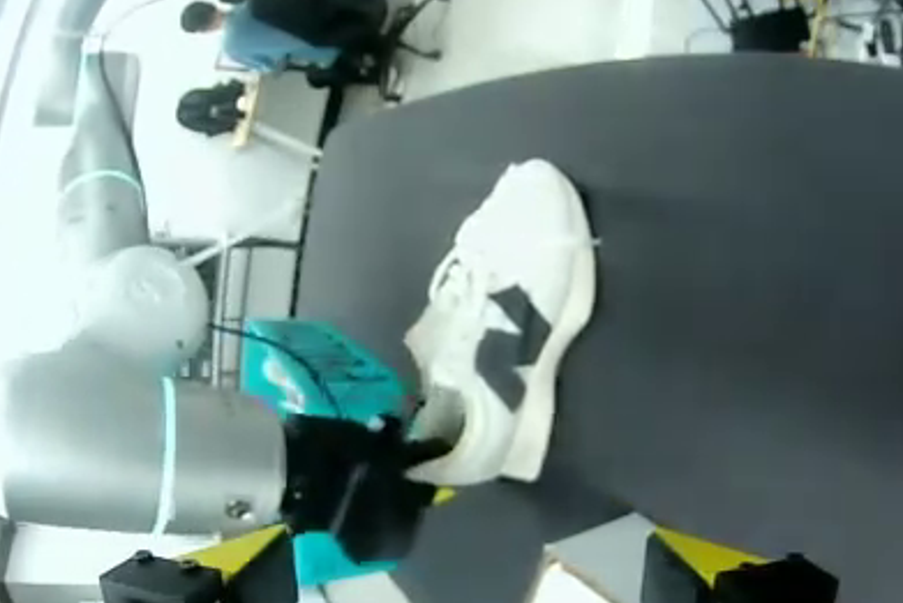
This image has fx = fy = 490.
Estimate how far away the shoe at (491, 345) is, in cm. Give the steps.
Real size ≈ 28.0 cm
Edges: (447, 484), (550, 165)
Apparent size = √((550 − 447)² + (484 − 165)²) = 335 px
Depth = focal length × real size ÷ apparent size = 490 × 28.0 ÷ 335 = 41.0 cm
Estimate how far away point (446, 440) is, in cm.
40.7
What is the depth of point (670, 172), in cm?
33.5
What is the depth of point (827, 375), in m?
0.243
